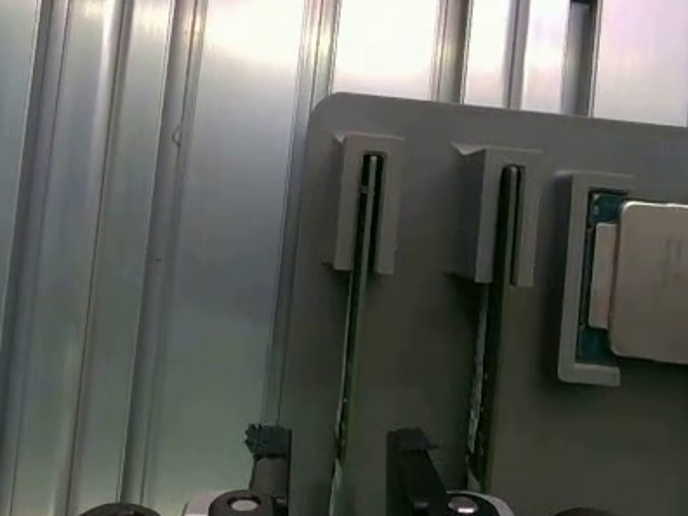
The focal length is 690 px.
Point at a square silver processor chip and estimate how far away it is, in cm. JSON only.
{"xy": [683, 282], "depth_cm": 18.5}
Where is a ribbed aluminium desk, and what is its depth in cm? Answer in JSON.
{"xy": [13, 202], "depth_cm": 20.0}
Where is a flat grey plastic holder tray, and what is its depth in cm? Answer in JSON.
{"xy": [421, 158], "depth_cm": 19.9}
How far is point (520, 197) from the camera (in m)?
0.18
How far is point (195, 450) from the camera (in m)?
0.20
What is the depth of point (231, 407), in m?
0.20
